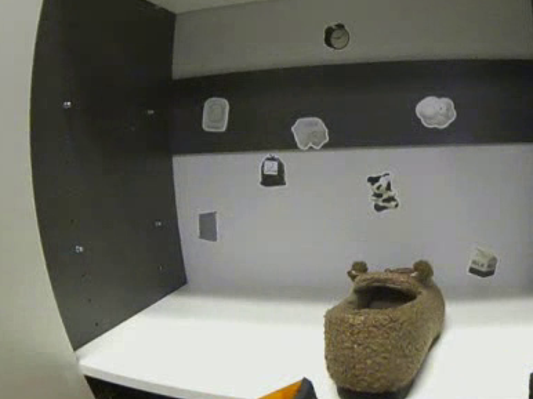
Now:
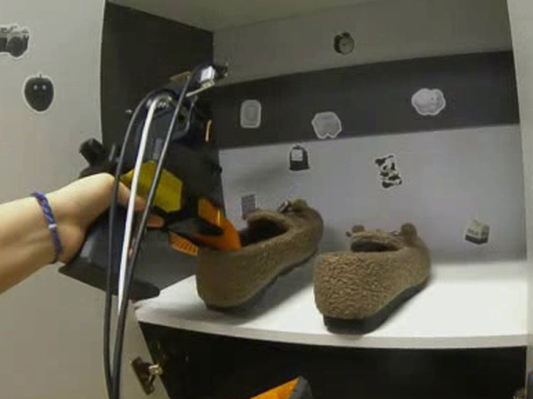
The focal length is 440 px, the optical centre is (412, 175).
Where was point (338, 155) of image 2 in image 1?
[322, 170]
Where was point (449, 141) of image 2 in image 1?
[456, 159]
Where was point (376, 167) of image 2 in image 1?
[367, 186]
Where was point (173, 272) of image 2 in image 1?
[122, 308]
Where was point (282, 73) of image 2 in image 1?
[259, 68]
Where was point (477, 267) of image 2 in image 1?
[490, 305]
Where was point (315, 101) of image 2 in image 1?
[297, 104]
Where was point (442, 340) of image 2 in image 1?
out of view
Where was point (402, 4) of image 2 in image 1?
out of view
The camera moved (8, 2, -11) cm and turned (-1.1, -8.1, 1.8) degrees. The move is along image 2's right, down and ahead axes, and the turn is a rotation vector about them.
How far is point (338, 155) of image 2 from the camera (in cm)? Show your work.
Match in image 1: (322, 170)
Lens distortion: small
Corrected for the turn = (322, 170) rotated by (1.1, 8.1, -1.8) degrees = (385, 164)
Shift in x = 385 − 338 = 47 px
Pixels from centre = 385 − 412 = -27 px
Depth = (focal length × move right − pixels from centre × move ahead) ÷ shift = (440 × 8 − (-27) × (-11)) ÷ 47 = (3520 − 297) ÷ 47 = 3223 ÷ 47 = 68.6 cm
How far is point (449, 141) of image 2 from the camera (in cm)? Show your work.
Match in image 1: (456, 159)
Lens distortion: small
Corrected for the turn = (456, 159) rotated by (1.1, 8.1, -1.8) degrees = (520, 148)
Shift in x = 520 − 449 = 71 px
Pixels from centre = 520 − 412 = 108 px
Depth = (focal length × move right − pixels from centre × move ahead) ÷ shift = (440 × 8 − 108 × (-11)) ÷ 71 = (3520 − (-1188)) ÷ 71 = 4708 ÷ 71 = 66.3 cm
